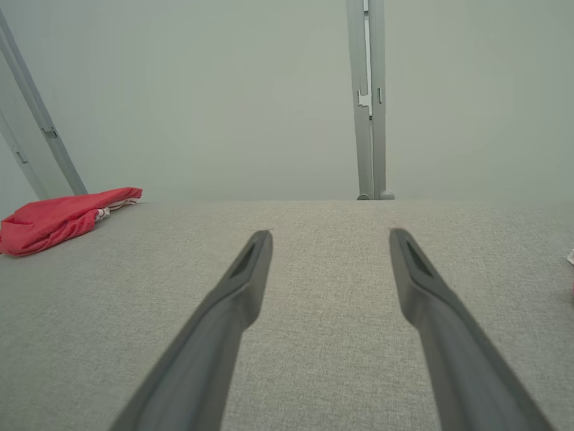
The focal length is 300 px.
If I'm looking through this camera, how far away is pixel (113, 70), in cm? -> 85.3 centimeters
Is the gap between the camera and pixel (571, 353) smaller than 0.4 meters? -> yes
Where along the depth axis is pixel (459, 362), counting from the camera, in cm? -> 5.9 centimeters
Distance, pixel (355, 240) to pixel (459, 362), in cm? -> 30.8 centimeters
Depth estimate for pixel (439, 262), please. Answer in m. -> 0.298 meters
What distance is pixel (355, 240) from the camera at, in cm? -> 36.3 centimeters
